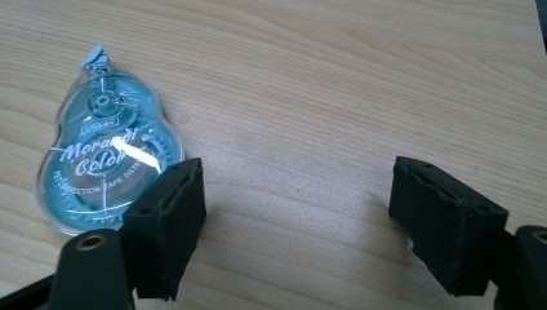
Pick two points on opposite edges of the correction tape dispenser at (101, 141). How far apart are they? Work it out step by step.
Real span ≈ 6.1 cm
Opposite edges: (39, 209), (151, 89)
Apparent span = sqrt((151 - 39)^2 + (209 - 89)^2) = 164 px
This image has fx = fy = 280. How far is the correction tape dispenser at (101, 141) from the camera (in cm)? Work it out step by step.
Distance from the camera = focal length * real span / apparent span = 280 * 6.1 / 164 = 10.4 cm
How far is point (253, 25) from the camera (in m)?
0.162
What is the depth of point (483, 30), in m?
0.160
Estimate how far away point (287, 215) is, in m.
0.107
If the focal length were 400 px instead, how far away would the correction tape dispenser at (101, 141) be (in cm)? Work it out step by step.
Distance from the camera = focal length * real span / apparent span = 400 * 6.1 / 164 = 14.9 cm
